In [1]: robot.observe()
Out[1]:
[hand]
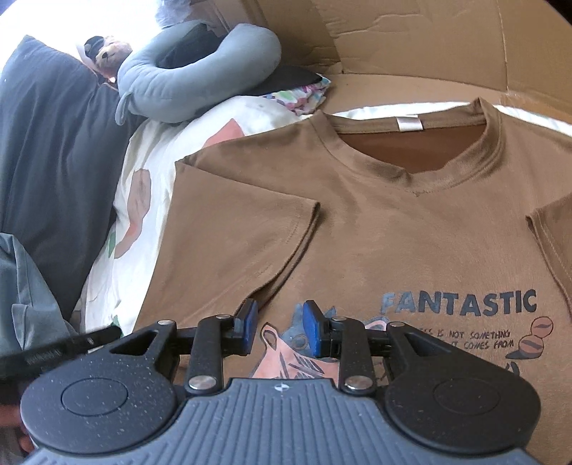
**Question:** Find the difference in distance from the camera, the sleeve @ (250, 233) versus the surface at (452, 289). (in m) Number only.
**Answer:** 0.105

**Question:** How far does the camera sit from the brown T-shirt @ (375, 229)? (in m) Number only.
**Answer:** 0.203

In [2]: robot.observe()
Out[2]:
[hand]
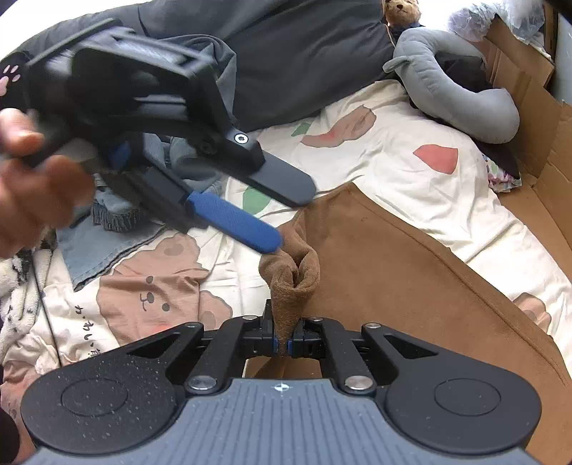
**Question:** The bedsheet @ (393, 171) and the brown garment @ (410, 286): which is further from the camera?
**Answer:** bedsheet

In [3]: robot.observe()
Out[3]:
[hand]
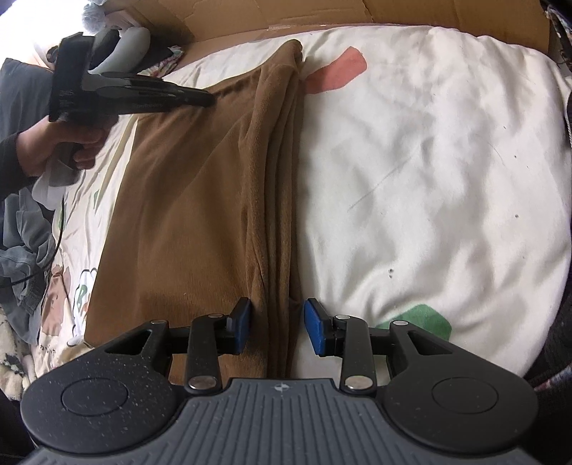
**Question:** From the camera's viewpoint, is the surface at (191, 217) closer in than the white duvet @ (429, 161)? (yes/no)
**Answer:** No.

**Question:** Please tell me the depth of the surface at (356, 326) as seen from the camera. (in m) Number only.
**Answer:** 0.090

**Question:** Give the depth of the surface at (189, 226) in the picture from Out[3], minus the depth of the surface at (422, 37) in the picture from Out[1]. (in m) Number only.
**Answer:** -0.073

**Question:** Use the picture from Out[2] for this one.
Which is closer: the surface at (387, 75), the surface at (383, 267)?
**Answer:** surface at (383, 267)

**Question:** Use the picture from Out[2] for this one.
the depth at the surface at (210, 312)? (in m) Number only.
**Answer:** 0.284

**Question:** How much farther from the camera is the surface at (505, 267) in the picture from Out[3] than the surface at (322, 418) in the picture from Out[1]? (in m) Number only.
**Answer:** 0.061

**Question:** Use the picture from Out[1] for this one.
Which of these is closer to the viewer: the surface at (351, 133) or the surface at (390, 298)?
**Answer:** surface at (390, 298)

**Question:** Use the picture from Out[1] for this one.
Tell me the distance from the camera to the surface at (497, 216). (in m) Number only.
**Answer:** 0.156

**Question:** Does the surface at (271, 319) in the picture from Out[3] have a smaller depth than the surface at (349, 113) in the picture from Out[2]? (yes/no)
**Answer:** Yes.

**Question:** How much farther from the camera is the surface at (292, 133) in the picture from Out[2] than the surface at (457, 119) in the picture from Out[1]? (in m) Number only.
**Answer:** 0.279

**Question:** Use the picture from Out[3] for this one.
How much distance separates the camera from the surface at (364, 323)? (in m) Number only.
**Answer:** 0.092

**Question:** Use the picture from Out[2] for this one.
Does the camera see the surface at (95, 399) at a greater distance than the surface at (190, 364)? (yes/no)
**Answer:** No.

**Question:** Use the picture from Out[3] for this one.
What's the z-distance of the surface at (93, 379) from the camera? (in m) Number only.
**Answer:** 0.048

